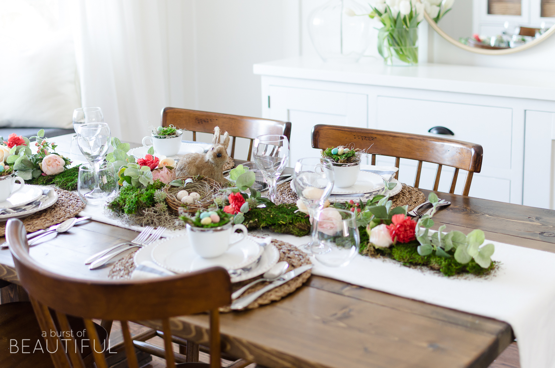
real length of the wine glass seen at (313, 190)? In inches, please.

7.7 in

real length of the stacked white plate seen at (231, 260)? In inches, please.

10.3 in

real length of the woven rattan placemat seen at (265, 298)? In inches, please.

14.4 in

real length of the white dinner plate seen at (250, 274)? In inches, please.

10.1 in

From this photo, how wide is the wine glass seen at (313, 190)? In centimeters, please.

7.4 cm

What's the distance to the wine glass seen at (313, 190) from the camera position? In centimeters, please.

156.4 cm

